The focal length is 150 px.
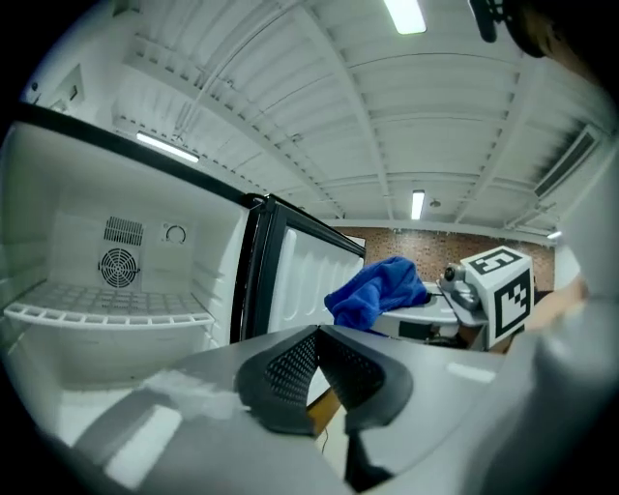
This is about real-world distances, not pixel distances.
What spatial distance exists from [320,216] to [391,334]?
181.55 inches

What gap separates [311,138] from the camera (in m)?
1.848

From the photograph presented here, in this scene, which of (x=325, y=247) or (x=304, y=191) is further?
(x=304, y=191)

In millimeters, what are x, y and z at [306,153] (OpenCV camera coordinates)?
(-146, -1678, 2195)

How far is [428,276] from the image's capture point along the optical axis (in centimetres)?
293.2

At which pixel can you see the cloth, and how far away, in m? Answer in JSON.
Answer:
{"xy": [380, 291], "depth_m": 0.138}

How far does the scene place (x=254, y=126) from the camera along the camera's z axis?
1670 millimetres

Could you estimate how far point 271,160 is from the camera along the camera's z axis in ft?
7.970

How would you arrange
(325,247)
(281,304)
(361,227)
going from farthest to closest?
(361,227) → (325,247) → (281,304)

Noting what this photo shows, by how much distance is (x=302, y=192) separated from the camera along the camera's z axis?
3.473 m

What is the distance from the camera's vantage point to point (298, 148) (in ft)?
6.877

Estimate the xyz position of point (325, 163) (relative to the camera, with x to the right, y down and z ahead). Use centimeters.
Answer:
(19.3, -159.7, 239.9)

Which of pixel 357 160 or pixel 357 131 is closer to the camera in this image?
pixel 357 131

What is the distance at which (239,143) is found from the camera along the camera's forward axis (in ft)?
6.627

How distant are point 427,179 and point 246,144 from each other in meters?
3.207

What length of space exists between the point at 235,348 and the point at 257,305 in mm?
141

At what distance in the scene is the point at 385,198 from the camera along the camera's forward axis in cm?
284.0

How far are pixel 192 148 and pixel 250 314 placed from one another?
3.707 m
